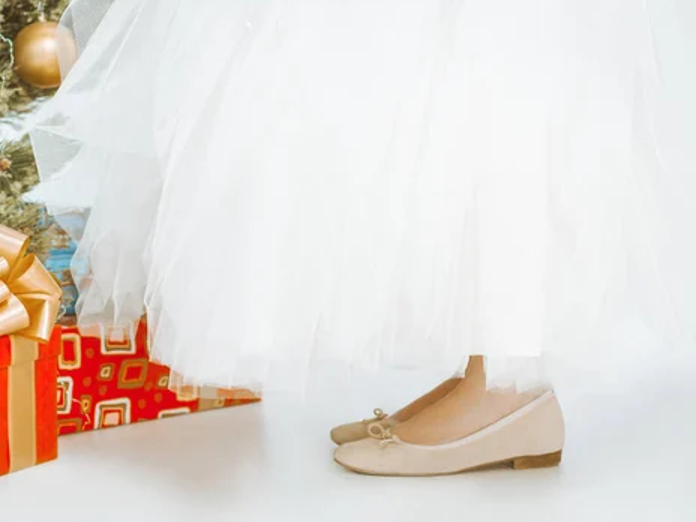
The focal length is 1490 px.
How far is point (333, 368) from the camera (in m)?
1.389
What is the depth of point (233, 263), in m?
1.387
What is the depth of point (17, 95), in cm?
198.0
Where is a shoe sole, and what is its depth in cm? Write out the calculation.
Location: (509, 462)
Opposite edges: (338, 462), (560, 459)
Size in pixels = sqrt((560 - 338)^2 + (462 - 459)^2) = 222 px
Actual size: about 23.5 cm
Distance from the camera = focal length * actual size / size in pixels = 1490 * 23.5 / 222 = 157.7 cm
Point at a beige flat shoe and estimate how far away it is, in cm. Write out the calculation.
Location: (468, 452)
Opposite edges: (336, 461), (561, 434)
Size in pixels = sqrt((561 - 336)^2 + (461 - 434)^2) = 227 px
Actual size: about 23.4 cm
Distance from the camera = focal length * actual size / size in pixels = 1490 * 23.4 / 227 = 153.6 cm
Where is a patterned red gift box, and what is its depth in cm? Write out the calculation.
Location: (125, 383)
Opposite edges: (59, 372), (257, 401)
Size in pixels = sqrt((257 - 59)^2 + (401 - 372)^2) = 200 px
Actual size: about 23.5 cm
Distance from the camera = focal length * actual size / size in pixels = 1490 * 23.5 / 200 = 175.1 cm
